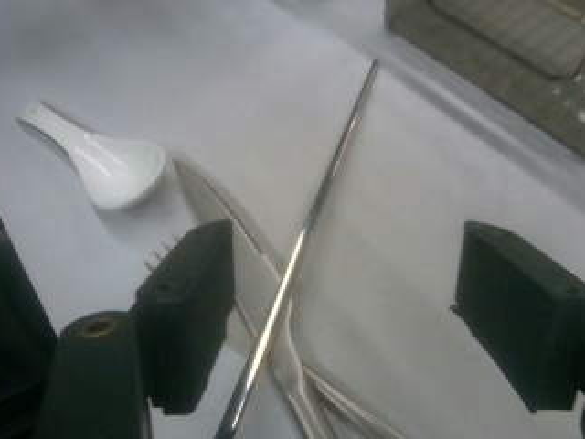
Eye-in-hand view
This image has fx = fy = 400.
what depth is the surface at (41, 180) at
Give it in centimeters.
23.0 centimeters
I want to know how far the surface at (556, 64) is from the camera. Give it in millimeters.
166 millimeters
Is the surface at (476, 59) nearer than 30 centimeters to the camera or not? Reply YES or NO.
YES
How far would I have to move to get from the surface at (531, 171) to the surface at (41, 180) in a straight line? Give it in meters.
0.262 meters
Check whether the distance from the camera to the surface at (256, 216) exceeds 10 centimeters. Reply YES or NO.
YES
